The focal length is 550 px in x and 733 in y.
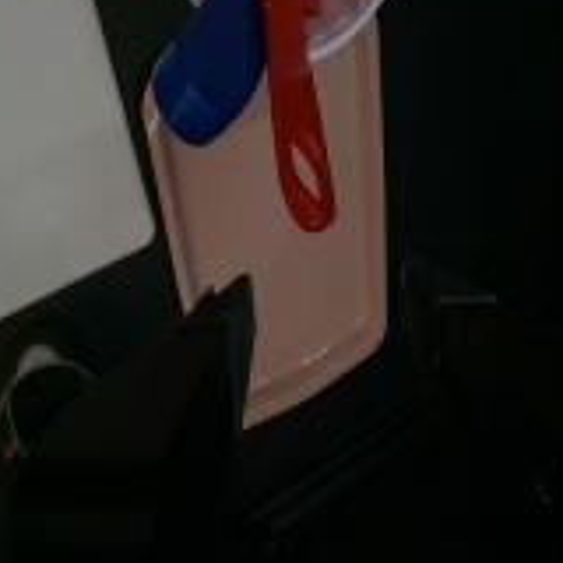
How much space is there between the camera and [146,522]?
73 millimetres

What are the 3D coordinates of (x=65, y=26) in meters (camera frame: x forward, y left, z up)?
(0.272, 0.108, 0.095)

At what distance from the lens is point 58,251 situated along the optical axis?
324mm

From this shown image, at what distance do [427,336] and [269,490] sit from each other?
16.17 inches

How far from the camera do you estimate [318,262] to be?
42.1 centimetres

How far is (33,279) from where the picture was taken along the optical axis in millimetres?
325

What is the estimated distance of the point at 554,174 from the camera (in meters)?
0.514

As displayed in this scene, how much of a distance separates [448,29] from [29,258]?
0.305m

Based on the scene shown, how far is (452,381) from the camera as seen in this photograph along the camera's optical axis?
119 millimetres

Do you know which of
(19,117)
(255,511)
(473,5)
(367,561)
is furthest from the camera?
(367,561)

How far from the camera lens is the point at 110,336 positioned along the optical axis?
0.367m

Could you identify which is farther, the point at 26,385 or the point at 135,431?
the point at 26,385

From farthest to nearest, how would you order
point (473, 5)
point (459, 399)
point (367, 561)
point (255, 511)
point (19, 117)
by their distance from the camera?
1. point (367, 561)
2. point (255, 511)
3. point (473, 5)
4. point (19, 117)
5. point (459, 399)

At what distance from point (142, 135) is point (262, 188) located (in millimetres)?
86

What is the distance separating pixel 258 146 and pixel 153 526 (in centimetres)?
29.4

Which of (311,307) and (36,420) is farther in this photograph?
(311,307)

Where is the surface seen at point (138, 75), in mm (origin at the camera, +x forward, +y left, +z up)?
(303, 79, 86)

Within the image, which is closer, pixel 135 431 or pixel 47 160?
pixel 135 431

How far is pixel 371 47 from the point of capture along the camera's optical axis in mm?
363

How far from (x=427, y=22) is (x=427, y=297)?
0.297 metres

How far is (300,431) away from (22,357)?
24.4 centimetres

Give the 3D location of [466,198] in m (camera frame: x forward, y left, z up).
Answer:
(0.476, -0.163, 0.054)

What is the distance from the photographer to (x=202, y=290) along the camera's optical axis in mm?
383
